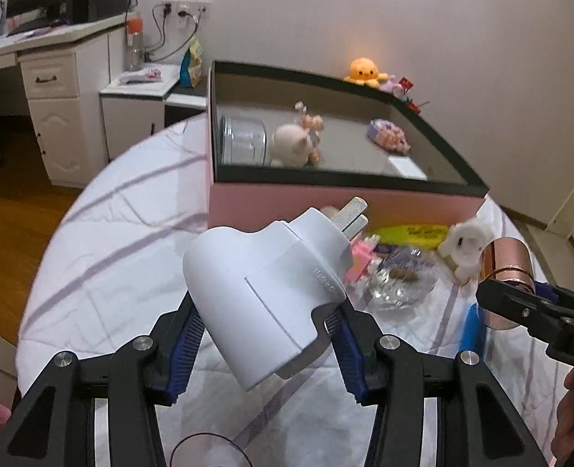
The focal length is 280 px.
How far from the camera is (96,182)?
0.20 m

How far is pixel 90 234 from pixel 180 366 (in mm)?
139

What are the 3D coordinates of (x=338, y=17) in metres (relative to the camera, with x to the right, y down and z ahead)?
(0.263, -0.980, 1.004)

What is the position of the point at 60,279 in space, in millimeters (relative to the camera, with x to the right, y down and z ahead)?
(-140, 32, 133)

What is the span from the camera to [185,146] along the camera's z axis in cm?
25.4

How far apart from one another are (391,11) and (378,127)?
3.804 ft

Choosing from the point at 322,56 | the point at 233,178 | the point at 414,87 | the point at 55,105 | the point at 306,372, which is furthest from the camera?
the point at 414,87

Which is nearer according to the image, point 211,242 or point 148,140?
point 211,242

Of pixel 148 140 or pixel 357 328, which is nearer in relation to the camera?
pixel 357 328

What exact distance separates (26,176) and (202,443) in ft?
5.30

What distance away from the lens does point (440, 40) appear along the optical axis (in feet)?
3.42

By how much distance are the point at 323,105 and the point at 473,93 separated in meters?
1.50

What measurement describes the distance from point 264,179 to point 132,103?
106.5cm

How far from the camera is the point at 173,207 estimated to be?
198 mm

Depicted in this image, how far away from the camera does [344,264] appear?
0.10 meters

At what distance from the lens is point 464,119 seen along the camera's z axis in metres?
1.38

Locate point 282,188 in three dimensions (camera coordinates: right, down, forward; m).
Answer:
(-0.002, -0.028, 0.177)

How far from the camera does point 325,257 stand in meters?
0.10

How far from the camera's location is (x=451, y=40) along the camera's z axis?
1031 millimetres

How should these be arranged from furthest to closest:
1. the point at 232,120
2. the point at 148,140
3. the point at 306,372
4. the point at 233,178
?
the point at 148,140
the point at 232,120
the point at 233,178
the point at 306,372

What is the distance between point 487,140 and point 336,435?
6.594 feet

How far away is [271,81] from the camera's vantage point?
1.092 feet

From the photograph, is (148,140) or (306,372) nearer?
(306,372)
